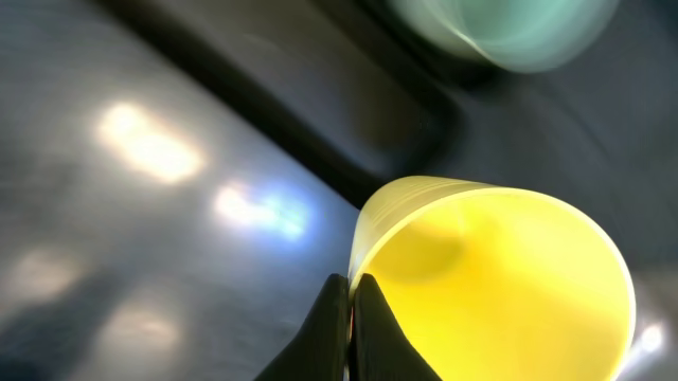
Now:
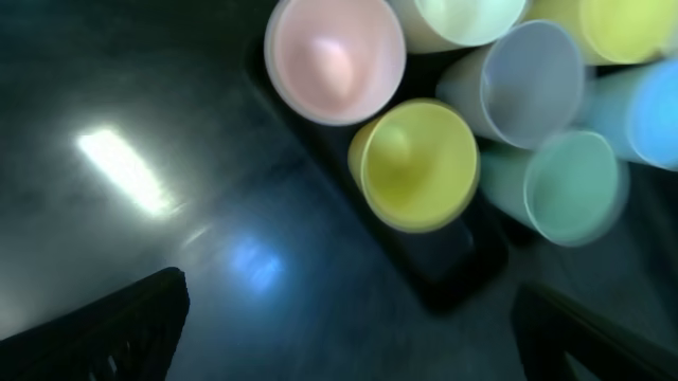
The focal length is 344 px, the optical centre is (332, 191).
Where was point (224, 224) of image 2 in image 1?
[86, 160]
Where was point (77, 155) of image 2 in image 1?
out of view
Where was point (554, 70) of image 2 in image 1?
out of view
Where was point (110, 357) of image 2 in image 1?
on the gripper
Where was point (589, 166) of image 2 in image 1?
out of view
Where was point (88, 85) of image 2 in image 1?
out of view
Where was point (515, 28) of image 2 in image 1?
out of view
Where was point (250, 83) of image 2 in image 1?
out of view
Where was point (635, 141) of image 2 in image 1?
out of view
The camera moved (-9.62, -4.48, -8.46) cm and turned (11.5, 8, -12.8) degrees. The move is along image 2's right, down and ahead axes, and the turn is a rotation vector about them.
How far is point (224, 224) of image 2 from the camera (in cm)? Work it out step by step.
In image 1: (86, 160)
Lens distortion: small
Corrected for the turn = (86, 160) rotated by (-11.5, -8, 12.8) degrees = (17, 164)
Disparity in x = 17 − 224 = -207 px
Pixels from centre = 17 − 332 = -315 px
Depth = (focal length × move right − pixels from centre × move ahead) ÷ disparity = (344 × (-9.62) − (-315) × (-8.46)) ÷ (-207) = (-3309.28 − 2664.9) ÷ (-207) = -5974.18 ÷ (-207) = 28.9 cm
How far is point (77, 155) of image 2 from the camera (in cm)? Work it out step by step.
In image 1: out of view, so can't triangulate
Depth by eye ≈ 25.3 cm
